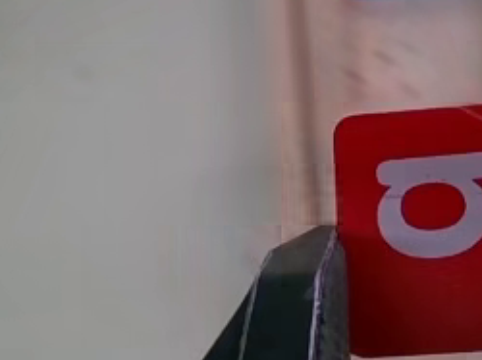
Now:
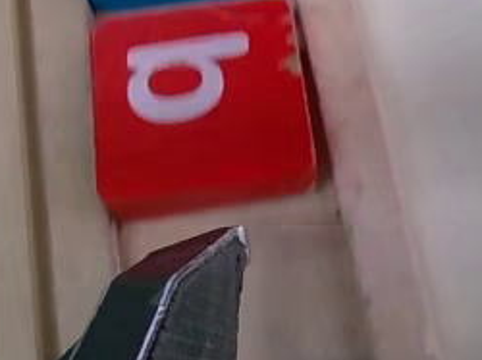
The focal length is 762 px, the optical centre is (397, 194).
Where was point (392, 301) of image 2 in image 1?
out of view
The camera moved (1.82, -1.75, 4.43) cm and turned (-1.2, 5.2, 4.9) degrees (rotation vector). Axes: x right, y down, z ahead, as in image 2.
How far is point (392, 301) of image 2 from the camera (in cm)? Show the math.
Same point in image 1: out of view, so can't triangulate
Estimated depth ≈ 10.7 cm
